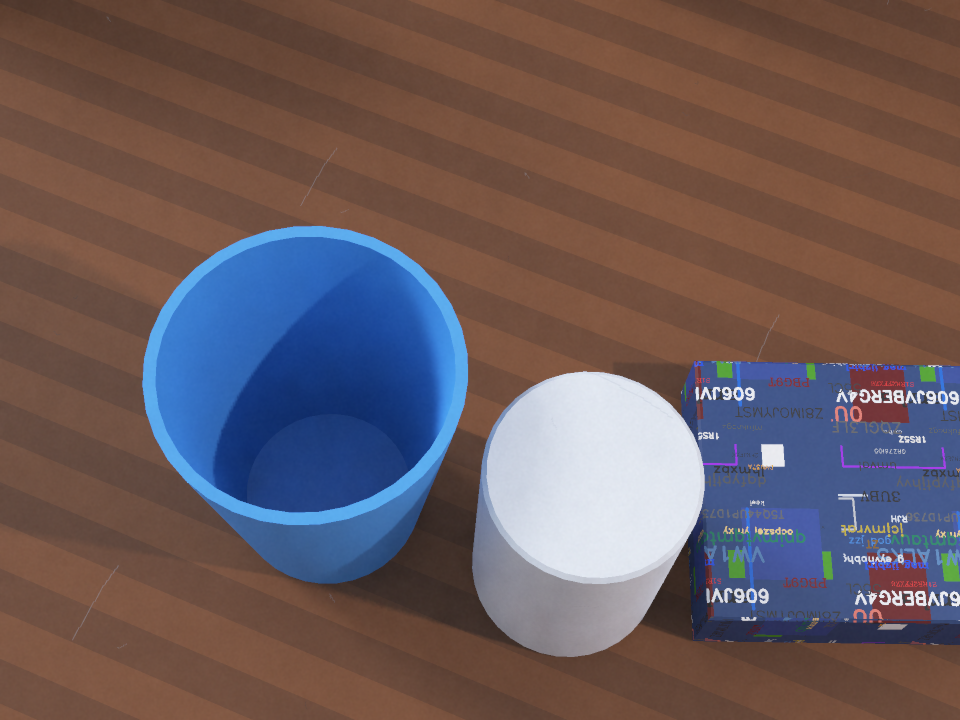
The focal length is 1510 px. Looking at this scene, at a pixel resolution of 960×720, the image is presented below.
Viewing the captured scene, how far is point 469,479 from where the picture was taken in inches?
17.77

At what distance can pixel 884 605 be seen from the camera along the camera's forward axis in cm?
41.2

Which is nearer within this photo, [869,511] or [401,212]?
[869,511]

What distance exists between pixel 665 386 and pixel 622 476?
10.4 cm

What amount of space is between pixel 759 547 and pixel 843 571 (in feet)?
0.078

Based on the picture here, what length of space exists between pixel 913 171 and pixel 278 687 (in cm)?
26.2

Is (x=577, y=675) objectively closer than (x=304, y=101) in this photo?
Yes

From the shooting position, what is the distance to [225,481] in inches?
16.38

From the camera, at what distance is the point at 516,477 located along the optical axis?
0.365 metres

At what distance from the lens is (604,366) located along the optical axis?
46.7cm

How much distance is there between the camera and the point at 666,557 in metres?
0.359

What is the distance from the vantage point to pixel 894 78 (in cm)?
51.2

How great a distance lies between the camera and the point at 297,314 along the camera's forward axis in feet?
1.325

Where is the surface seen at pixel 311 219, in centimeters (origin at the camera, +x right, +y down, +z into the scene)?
(-5.4, -4.5, 48.4)

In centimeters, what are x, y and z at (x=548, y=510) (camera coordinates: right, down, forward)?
(1.6, 3.6, 36.2)

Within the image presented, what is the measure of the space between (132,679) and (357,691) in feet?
0.207
